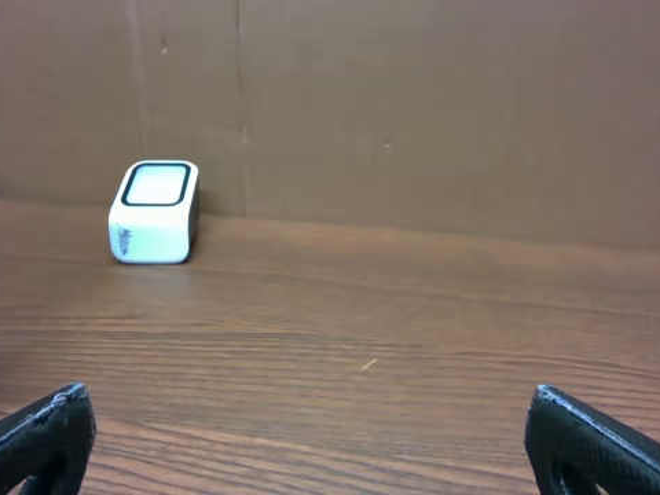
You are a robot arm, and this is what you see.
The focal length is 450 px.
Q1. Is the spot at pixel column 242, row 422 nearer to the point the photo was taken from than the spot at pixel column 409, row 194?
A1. yes

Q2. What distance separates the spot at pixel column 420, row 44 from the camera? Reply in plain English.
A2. Its depth is about 538 mm.

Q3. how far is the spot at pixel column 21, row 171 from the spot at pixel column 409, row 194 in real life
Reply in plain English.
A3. It's about 593 mm.

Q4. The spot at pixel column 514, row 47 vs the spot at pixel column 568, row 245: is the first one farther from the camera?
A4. no

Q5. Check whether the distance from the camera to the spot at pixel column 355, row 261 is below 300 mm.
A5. no

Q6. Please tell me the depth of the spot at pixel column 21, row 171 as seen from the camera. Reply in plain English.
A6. Roughly 666 mm.

